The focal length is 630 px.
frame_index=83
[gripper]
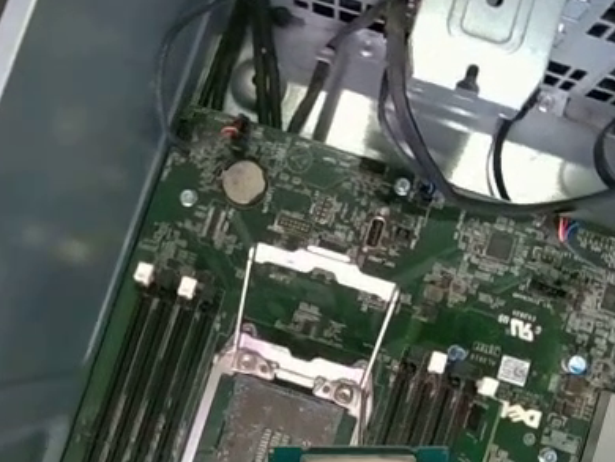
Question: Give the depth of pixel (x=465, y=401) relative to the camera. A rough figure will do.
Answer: 11 inches.

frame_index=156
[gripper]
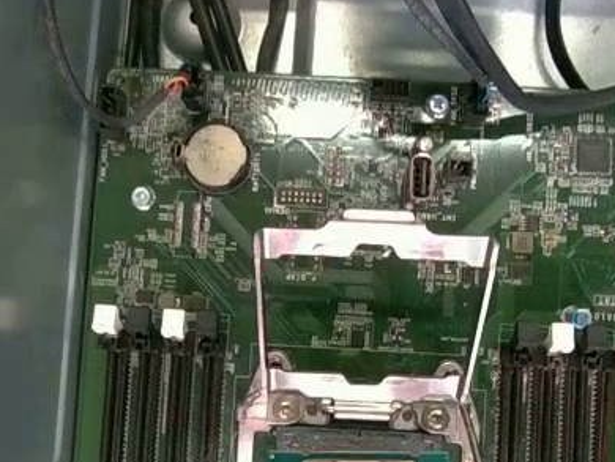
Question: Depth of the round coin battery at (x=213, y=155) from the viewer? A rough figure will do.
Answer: 8 inches.

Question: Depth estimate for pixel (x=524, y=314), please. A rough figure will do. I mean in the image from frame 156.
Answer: 8 inches.

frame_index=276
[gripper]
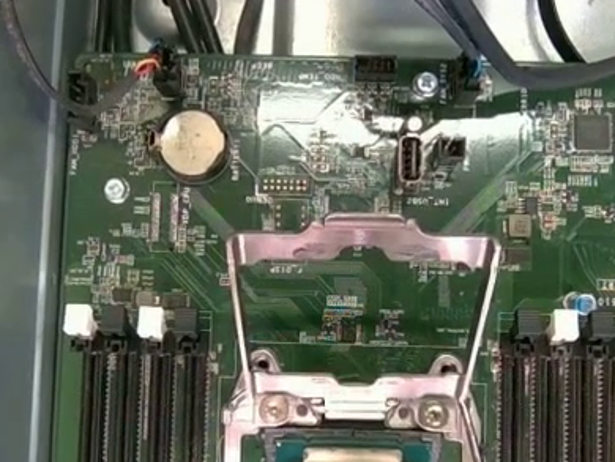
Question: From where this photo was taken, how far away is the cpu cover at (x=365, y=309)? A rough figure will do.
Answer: 7 inches.

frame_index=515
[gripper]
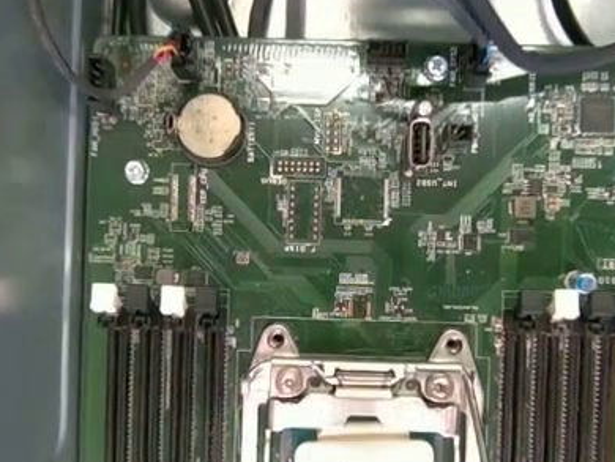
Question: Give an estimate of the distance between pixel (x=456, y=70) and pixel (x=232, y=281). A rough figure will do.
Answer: 4 inches.

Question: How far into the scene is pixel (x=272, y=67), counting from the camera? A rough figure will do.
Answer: 8 inches.

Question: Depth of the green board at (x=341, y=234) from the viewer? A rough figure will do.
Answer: 8 inches.

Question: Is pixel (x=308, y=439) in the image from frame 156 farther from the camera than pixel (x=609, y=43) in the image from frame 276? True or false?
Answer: False.

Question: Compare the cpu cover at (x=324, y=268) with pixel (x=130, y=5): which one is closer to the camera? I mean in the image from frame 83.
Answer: Pixel (x=130, y=5).

